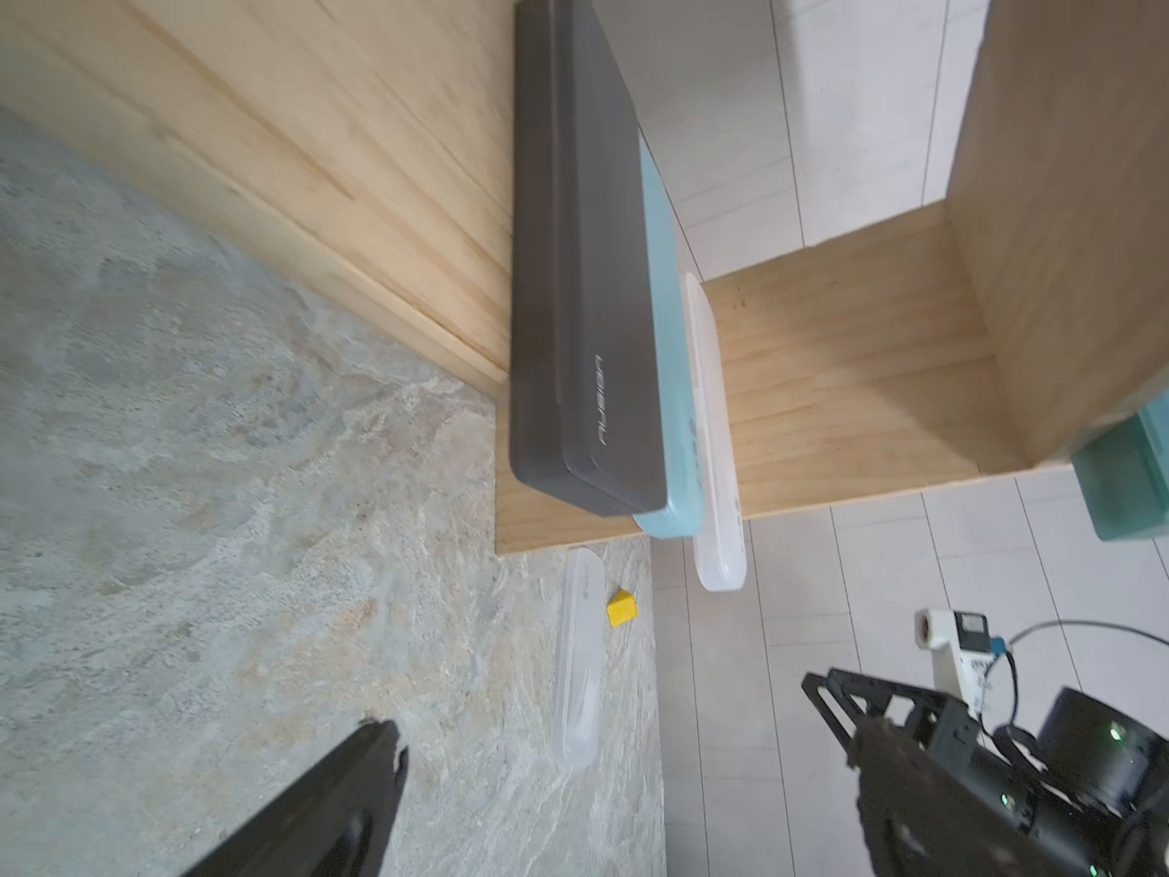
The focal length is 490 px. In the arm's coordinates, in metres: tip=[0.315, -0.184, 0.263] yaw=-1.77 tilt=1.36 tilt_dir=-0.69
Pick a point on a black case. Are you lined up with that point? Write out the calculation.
Black case: at (586, 305)
Where the gripper would land if it went straight down: (14, 767)
Gap right in the picture ≈ -0.008 m, after correcting for the viewing angle (in raw pixels, the point is right of the landing spot)
Gap up in the picture ≈ 0.113 m
Picture right, in the arm's axes = (cos(yaw), sin(yaw)) = (cos(-1.77), sin(-1.77)) = (-0.198, -0.980)
Picture up, in the arm's axes = (-sin(yaw), cos(yaw)) = (0.980, -0.198)
Move = gap right · picture right + gap up · picture up = -0.008 · (-0.198, -0.980) + 0.113 · (0.980, -0.198) = (0.112, -0.015) m
Goal = tip + move = (0.315, -0.184) + (0.112, -0.015) = (0.427, -0.199) m
Distance to move = √(0.112² + (-0.015)²) = 0.113 m
Lined up (within 0.02 m)? 0.113 ≥ 0.02, so no
